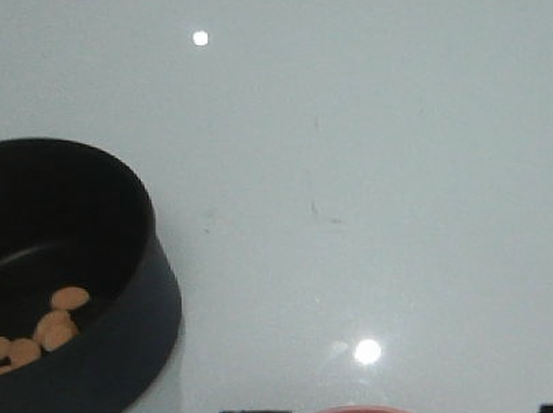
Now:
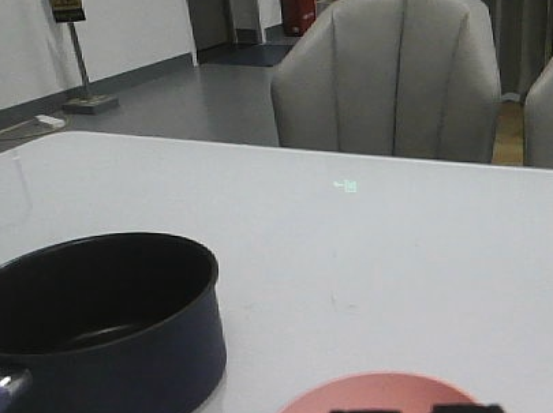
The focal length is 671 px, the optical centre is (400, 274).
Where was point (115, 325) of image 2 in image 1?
[41, 246]
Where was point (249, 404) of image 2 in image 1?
[211, 377]
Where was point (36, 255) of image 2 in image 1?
out of view
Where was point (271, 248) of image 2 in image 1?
[231, 108]
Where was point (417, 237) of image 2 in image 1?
[415, 96]
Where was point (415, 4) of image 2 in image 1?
out of view
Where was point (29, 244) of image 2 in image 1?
out of view
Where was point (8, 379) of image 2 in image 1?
out of view
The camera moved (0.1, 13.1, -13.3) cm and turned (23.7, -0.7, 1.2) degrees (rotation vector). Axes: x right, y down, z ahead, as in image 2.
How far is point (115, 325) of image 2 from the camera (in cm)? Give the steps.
In image 1: (41, 246)
Lens distortion: small
Without the rotation = (41, 246) rotated by (-23.7, 0.7, -1.2) degrees = (28, 543)
Shift in y = 543 − 325 = 218 px
Pixels from centre = 543 − 274 = 269 px
Depth = (focal length × move down − pixels from centre × move ahead) ÷ shift = (671 × 13.1 − 269 × (-13.3)) ÷ 218 = (8790.1 − (-3577.7)) ÷ 218 = 12367.8 ÷ 218 = 56.7 cm
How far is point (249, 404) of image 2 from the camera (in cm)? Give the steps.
In image 1: (211, 377)
Lens distortion: small
Without the rotation = (211, 377) rotated by (-23.7, 0.7, -1.2) degrees = (194, 704)
Shift in y = 704 − 404 = 300 px
Pixels from centre = 704 − 274 = 430 px
Depth = (focal length × move down − pixels from centre × move ahead) ÷ shift = (671 × 13.1 − 430 × (-13.3)) ÷ 300 = (8790.1 − (-5719)) ÷ 300 = 14509.1 ÷ 300 = 48.4 cm
